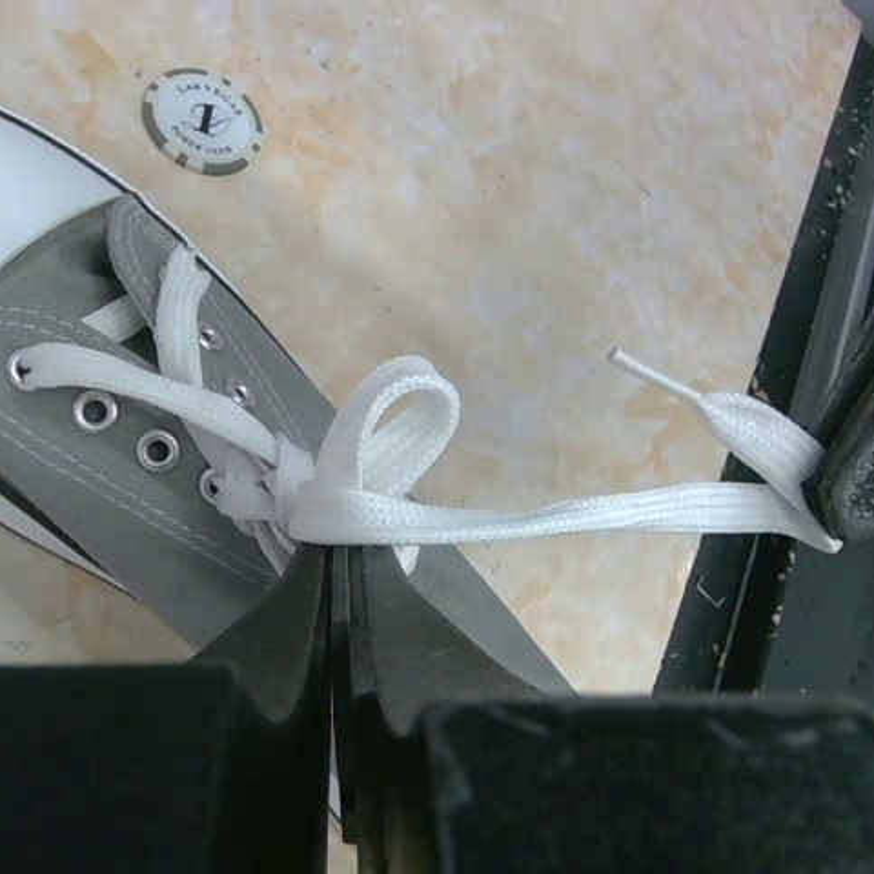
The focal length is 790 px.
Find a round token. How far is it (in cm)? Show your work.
Pixel: (201, 119)
Opposite edges: (160, 79), (245, 164)
Size in pixels = √((245 − 160)² + (164 − 79)²) = 120 px
Physical size ≈ 3.9 cm
Distance from the camera = focal length × physical size / size in pixels = 790 × 3.9 / 120 = 25.7 cm
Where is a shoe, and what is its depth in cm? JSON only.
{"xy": [57, 359], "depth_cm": 16.0}
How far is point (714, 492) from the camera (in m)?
0.15
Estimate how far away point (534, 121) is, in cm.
33.5
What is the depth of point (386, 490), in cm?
13.8
